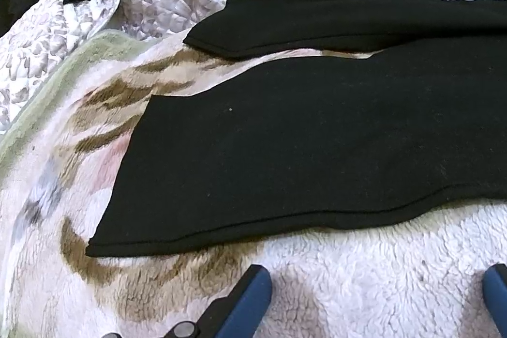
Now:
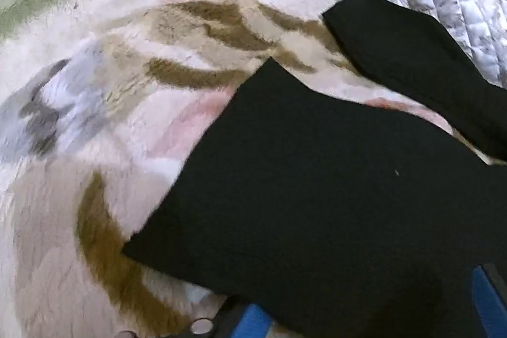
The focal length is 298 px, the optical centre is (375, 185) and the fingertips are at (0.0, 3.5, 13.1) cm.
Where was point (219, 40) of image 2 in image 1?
[117, 107]
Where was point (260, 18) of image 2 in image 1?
[139, 76]
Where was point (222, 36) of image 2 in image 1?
[117, 103]
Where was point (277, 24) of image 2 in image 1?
[153, 71]
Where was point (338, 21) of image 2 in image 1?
[198, 38]
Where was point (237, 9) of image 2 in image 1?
[121, 81]
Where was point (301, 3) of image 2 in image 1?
[167, 46]
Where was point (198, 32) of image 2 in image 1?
[101, 111]
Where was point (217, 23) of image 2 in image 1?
[112, 98]
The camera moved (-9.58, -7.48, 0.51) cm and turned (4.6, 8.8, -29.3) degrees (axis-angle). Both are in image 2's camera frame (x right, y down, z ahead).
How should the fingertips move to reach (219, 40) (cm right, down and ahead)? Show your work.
Match in image 1: (117, 107)
Lens distortion: too large to triangulate
Depth by eye ≈ 15.4 cm
Right of the camera ≈ -9.9 cm
Down from the camera ≈ -9.2 cm
From the fingertips = (right, down, depth) - fingertips = (-9.9, -9.2, 15.4) - (0.0, 3.5, 13.1) = (-9.9, -12.7, 2.3) cm
Between the fingers? no
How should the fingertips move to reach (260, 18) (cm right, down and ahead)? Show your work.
Match in image 1: (139, 76)
Lens distortion: too large to triangulate
Depth by eye ≈ 18.1 cm
Right of the camera ≈ -8.4 cm
Down from the camera ≈ -12.2 cm
From the fingertips = (right, down, depth) - fingertips = (-8.4, -12.2, 18.1) - (0.0, 3.5, 13.1) = (-8.4, -15.7, 5.0) cm
Between the fingers? no
